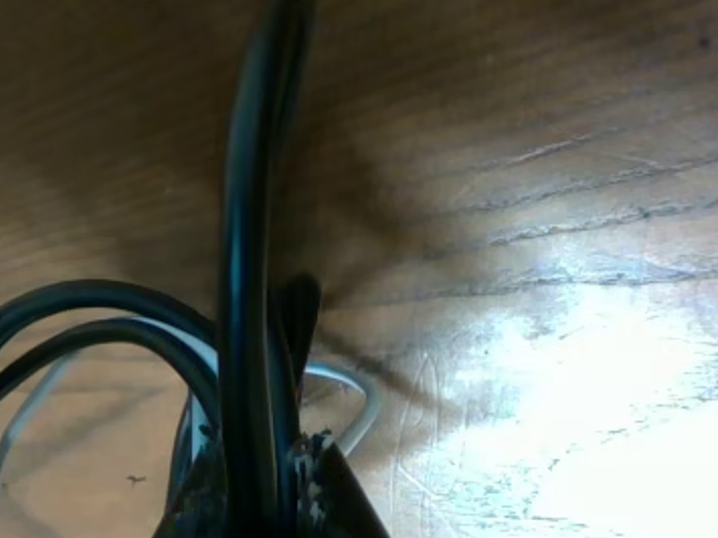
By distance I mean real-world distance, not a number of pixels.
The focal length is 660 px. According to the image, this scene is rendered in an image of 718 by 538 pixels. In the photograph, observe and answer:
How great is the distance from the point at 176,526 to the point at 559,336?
10.6 centimetres

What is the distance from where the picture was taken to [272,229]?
16.5 cm

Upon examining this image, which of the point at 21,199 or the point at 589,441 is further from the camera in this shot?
the point at 21,199

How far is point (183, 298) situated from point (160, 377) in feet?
0.09

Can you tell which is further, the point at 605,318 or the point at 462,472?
the point at 462,472

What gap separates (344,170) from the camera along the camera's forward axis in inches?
6.09

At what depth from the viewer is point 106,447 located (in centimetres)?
20.9

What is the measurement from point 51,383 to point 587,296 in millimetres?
163

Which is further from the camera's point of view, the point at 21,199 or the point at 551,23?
the point at 21,199

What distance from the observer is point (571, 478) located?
0.16 m

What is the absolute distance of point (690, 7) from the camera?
0.415 ft

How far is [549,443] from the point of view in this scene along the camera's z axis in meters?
0.16

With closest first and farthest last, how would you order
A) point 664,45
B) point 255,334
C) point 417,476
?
1. point 255,334
2. point 664,45
3. point 417,476

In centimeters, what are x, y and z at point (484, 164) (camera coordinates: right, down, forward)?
(2.6, -2.2, 14.5)

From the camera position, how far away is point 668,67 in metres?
0.13

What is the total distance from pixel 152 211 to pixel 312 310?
53 mm

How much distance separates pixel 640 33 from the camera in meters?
0.13

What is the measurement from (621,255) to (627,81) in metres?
0.03

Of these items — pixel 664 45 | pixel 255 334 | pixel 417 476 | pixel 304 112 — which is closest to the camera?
pixel 255 334

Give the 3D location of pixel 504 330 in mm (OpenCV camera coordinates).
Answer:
(32, 14, 156)

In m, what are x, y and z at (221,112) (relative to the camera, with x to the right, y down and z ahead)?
(-0.034, -0.039, 0.160)

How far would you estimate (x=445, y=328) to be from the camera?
16.0cm

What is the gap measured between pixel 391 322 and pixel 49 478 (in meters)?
0.15
